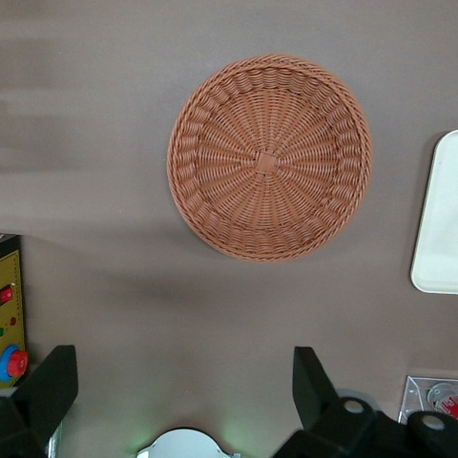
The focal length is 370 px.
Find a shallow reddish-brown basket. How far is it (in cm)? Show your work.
Position in the image: (271, 147)
Endpoints: (212, 244), (327, 71)
Apparent span = √((327 - 212)² + (244 - 71)²) = 208 px
Real span ≈ 29.0 cm
Depth = focal length · real span / apparent span = 370 · 29.0 / 208 = 51.6 cm
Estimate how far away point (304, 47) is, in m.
0.544
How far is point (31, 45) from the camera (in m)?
0.553
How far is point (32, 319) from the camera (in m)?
0.660
